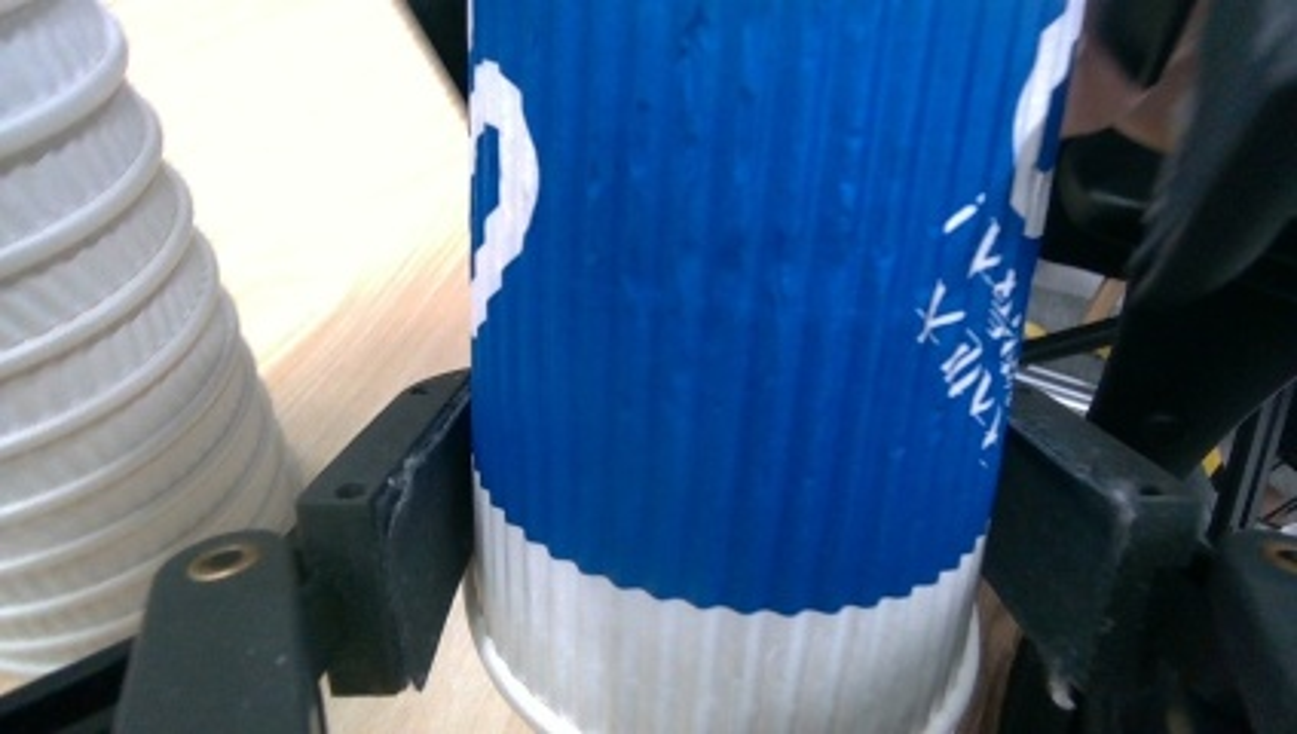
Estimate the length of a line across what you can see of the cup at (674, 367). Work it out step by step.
True size ≈ 5.2 cm
Edge pixels: (475, 367), (1014, 367)
Apparent size = 1014 - 475 = 539 px
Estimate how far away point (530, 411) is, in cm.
6.2
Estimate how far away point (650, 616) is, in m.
0.06
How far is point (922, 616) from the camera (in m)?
0.07
